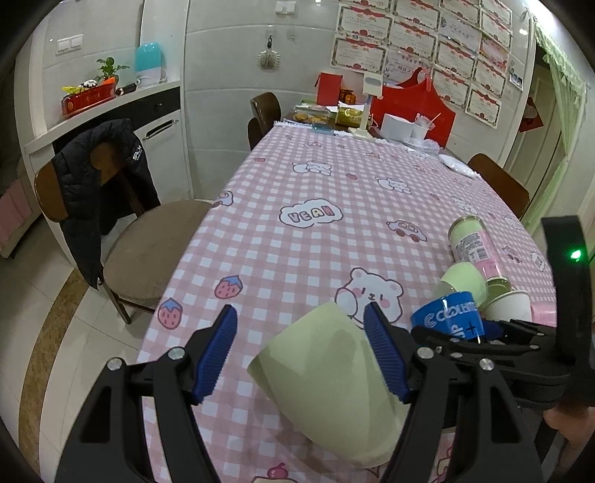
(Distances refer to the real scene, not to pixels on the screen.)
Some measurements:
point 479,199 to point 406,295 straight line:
519 mm.
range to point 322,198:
353 mm.
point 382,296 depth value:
236 mm.
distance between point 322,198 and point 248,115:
1053 mm.
